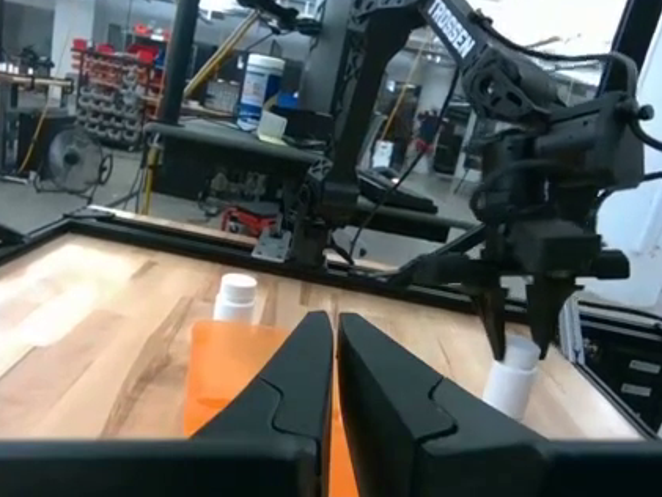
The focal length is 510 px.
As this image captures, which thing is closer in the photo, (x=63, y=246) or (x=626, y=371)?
(x=63, y=246)

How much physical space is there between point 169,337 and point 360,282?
0.380 metres

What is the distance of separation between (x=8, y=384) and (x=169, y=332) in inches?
6.88

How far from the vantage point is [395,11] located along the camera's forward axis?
62.8 cm

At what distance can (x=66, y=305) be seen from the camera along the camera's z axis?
55.3 cm

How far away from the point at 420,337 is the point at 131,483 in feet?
2.339

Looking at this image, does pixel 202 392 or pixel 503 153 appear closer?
pixel 202 392

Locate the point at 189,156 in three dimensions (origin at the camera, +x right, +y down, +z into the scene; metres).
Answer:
(-0.319, -0.207, 1.122)

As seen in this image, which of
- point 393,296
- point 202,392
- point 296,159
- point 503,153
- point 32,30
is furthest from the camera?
point 32,30

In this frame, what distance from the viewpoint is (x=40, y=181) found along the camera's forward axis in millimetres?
3720

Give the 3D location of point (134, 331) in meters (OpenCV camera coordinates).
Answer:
(-0.216, 0.091, 0.544)

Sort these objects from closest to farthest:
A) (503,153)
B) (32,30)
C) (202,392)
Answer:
(202,392) < (503,153) < (32,30)

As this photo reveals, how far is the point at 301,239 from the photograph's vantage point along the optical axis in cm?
82.7

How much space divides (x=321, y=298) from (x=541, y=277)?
0.374 metres

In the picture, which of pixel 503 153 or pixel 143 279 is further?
pixel 143 279

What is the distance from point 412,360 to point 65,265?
672mm

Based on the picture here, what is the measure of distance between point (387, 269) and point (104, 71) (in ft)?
13.422

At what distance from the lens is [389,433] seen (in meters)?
0.070

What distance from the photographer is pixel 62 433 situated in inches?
14.78

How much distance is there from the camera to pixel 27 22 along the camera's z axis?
409.6 centimetres

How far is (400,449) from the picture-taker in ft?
0.213

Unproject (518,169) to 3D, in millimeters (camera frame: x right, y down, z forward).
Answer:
(162, -69, 456)

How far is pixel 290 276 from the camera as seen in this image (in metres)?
0.837
